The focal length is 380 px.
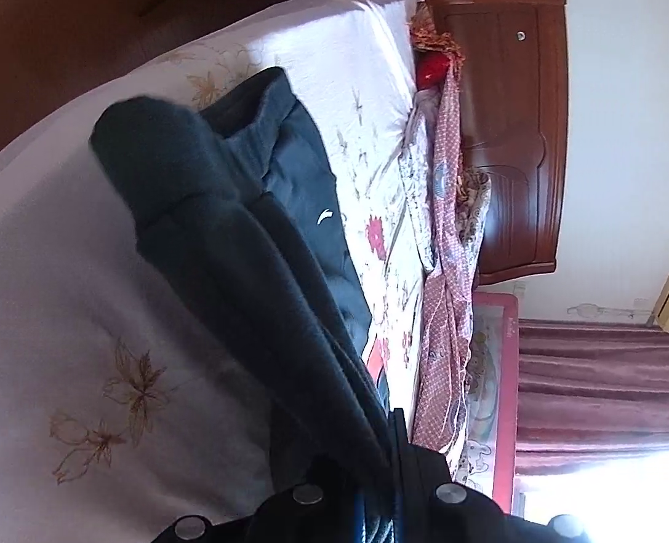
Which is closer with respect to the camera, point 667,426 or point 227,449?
point 227,449

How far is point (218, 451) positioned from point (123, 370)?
110 millimetres

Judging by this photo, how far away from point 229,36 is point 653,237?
2.490 metres

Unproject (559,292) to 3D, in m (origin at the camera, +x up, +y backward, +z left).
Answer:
(-0.104, -2.347, -1.578)

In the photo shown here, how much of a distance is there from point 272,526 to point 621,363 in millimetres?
2940

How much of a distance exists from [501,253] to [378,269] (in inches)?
68.19

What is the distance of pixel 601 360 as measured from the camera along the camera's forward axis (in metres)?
2.173

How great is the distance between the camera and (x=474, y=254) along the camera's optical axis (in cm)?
156.4

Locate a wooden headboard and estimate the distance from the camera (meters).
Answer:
(522, 131), 1.616 meters

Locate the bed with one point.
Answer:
(36, 315)

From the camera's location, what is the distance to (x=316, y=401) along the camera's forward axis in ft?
0.275

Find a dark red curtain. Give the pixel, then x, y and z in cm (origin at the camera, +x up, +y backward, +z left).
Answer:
(620,396), at (-78.5, -193.3, -193.3)

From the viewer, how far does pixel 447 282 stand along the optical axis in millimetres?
1215

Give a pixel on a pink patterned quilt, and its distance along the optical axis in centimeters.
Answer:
[447,297], 122.4 centimeters

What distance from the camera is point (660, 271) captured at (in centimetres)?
185.0

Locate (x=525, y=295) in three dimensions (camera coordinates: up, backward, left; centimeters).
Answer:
(-14.1, -246.9, -135.7)

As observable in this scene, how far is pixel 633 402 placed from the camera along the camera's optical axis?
1.858 meters

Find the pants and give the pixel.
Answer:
(226, 235)

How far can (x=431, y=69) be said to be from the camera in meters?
1.103

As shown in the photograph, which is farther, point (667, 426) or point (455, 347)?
point (667, 426)

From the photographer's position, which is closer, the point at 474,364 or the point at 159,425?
the point at 159,425

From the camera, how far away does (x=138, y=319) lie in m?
0.204
